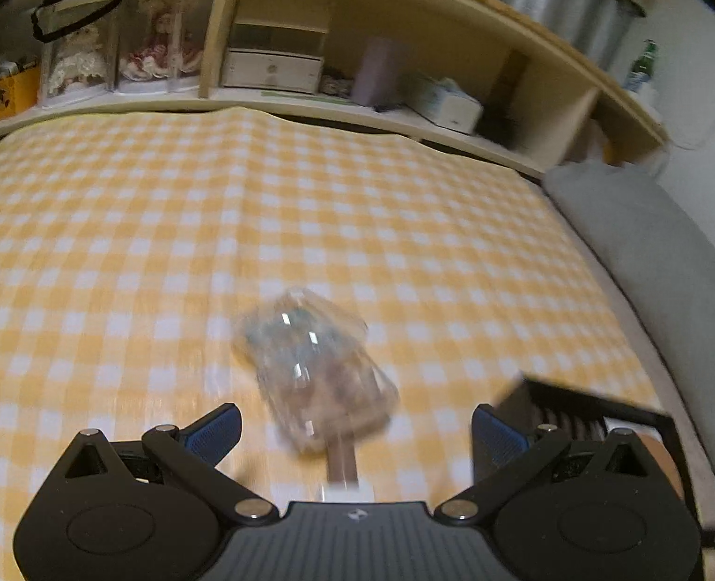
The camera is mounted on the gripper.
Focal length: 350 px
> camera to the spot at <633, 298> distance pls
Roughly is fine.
about 44 cm
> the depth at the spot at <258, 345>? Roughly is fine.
about 23 cm
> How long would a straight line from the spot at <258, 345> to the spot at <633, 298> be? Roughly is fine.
about 57 cm
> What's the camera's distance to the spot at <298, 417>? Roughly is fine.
about 20 cm
